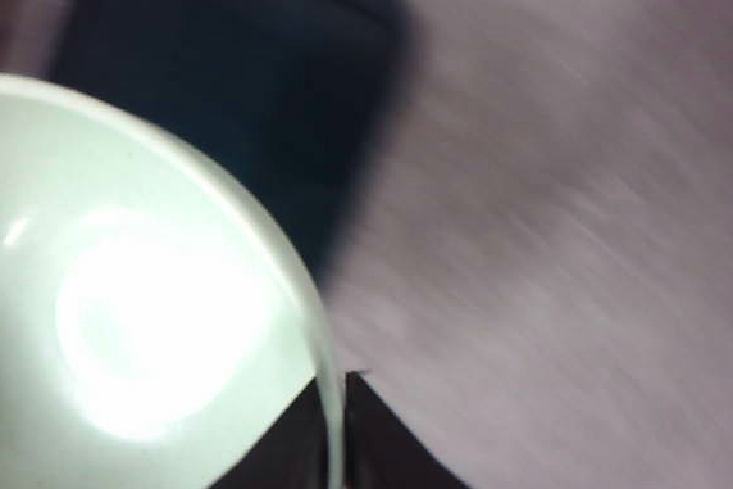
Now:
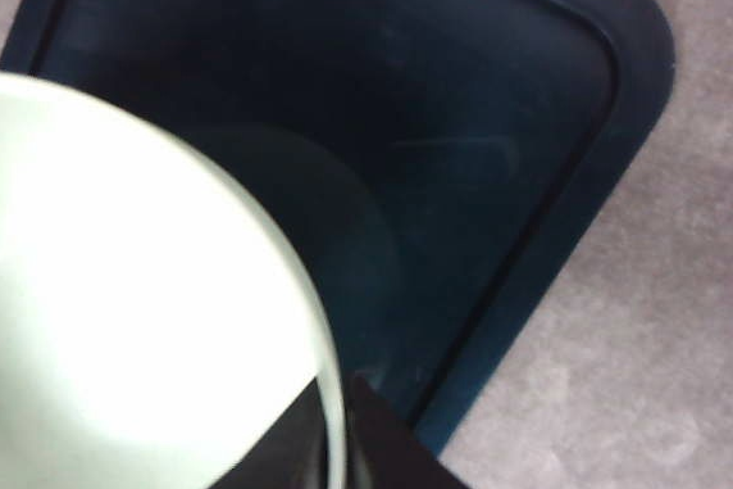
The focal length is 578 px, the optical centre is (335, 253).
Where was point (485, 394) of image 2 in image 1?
[355, 241]
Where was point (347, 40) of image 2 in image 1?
[261, 39]
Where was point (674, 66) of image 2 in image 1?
[436, 42]
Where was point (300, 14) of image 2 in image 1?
[233, 27]
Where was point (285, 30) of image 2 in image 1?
[225, 36]
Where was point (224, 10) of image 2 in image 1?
[190, 28]
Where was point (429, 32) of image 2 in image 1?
[305, 32]
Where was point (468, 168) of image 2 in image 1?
[332, 106]
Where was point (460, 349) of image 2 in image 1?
[337, 212]
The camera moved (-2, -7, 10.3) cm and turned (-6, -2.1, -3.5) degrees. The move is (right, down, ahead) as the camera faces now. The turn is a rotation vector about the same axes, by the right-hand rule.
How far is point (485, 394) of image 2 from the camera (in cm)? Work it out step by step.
Same point in image 1: (355, 241)
Lens distortion: small
Corrected for the turn = (355, 241) rotated by (6, 2.1, 3.5) degrees = (379, 182)
Parallax in y = 182 - 394 = -212 px
Pixels from centre = 182 - 253 = -71 px
Depth = (focal length * move down - pixels from centre * move ahead) / parallax = (578 * (-7) - (-71) * 10.3) / (-212) = (-4046 - (-731.3)) / (-212) = -3314.7 / (-212) = 15.6 cm
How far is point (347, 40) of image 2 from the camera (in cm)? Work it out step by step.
Same point in image 1: (261, 39)
Lens distortion: small
Corrected for the turn = (261, 39) rotated by (6, 2.1, 3.5) degrees = (295, -36)
Parallax in y = -36 - 40 = -76 px
Pixels from centre = -36 - 253 = -289 px
Depth = (focal length * move down - pixels from centre * move ahead) / parallax = (578 * (-7) - (-289) * 10.3) / (-76) = (-4046 - (-2976.7)) / (-76) = -1069.3 / (-76) = 14.1 cm
